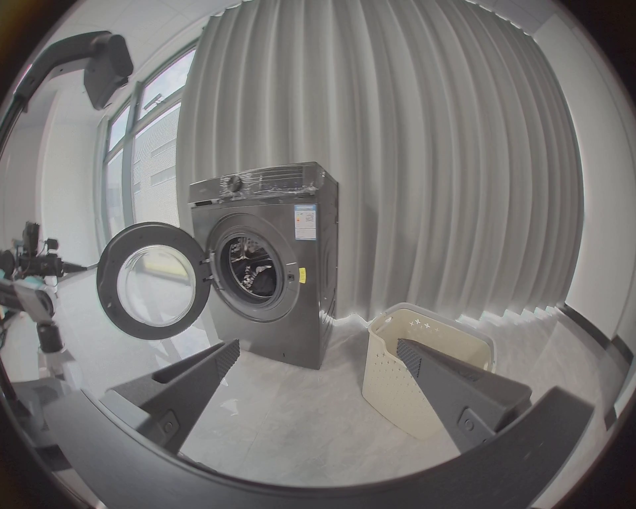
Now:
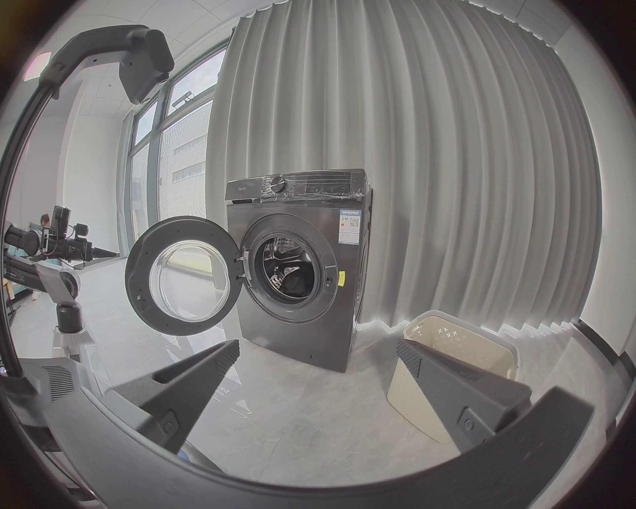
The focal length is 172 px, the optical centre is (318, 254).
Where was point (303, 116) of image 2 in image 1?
[269, 113]
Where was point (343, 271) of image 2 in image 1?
[303, 268]
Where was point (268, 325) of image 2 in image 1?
[239, 325]
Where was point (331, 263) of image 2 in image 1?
[291, 260]
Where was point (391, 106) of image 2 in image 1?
[357, 97]
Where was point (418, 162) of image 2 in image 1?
[385, 152]
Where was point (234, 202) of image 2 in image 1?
[196, 204]
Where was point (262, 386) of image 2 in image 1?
[237, 387]
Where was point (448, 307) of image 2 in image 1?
[425, 298]
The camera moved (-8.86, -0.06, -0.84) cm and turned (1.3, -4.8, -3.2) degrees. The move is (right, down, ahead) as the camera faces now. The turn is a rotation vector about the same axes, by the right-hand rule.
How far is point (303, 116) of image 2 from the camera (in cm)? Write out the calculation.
Match in image 1: (269, 113)
Lens distortion: too large to triangulate
Estimated depth ≈ 88.2 cm
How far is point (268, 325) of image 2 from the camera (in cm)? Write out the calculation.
Match in image 1: (239, 325)
Lens distortion: too large to triangulate
Estimated depth ≈ 76.2 cm
